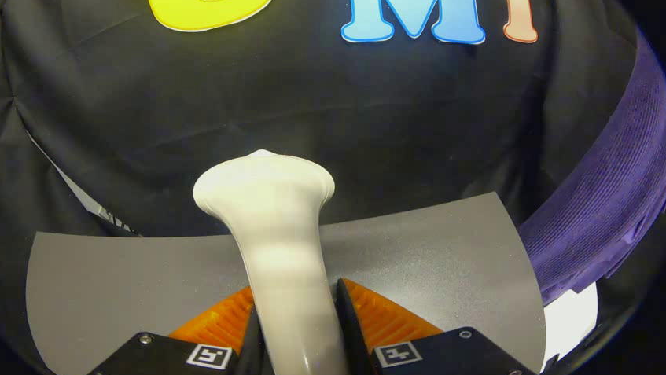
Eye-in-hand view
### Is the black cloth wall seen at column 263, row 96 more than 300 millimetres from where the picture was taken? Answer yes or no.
yes

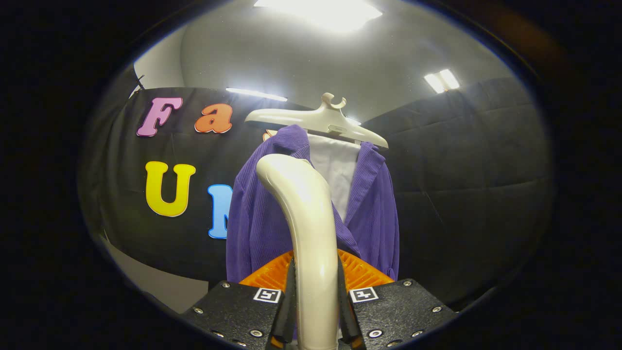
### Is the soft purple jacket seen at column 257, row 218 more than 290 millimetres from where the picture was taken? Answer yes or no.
no

